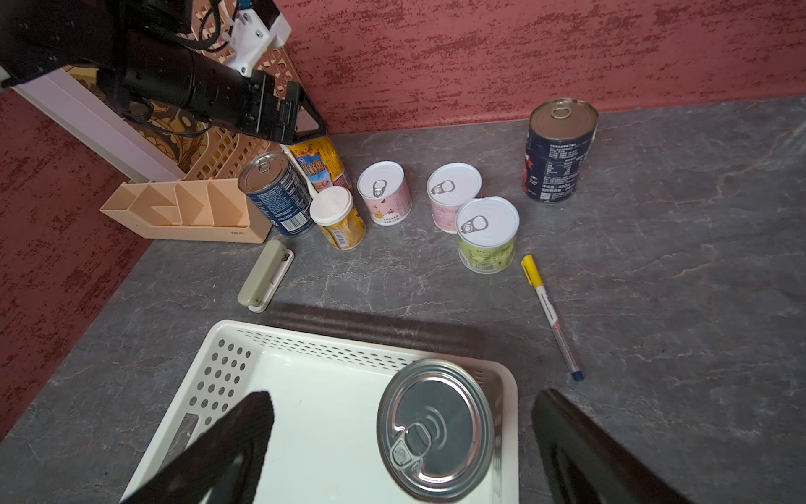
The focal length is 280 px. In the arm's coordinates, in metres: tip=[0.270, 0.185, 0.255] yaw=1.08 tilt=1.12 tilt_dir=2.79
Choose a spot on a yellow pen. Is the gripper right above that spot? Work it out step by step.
Yellow pen: pixel (550, 312)
Spot straight below the gripper: (450, 442)
Error right in the image ≈ 0.113 m
Error up in the image ≈ 0.123 m
Image right, in the arm's axes = (cos(yaw), sin(yaw)) = (cos(1.08), sin(1.08)) = (0.471, 0.882)
Image up, in the arm's axes = (-sin(yaw), cos(yaw)) = (-0.882, 0.471)
Move = error right · image right + error up · image up = 0.113 · (0.471, 0.882) + 0.123 · (-0.882, 0.471) = (-0.055, 0.158) m
New position = tip + move = (0.270, 0.185) + (-0.055, 0.158) = (0.215, 0.343) m
Length of the move = √((-0.055)² + 0.158²) = 0.167 m
Lined up (within 0.02 m)? 0.167 ≥ 0.02, so no
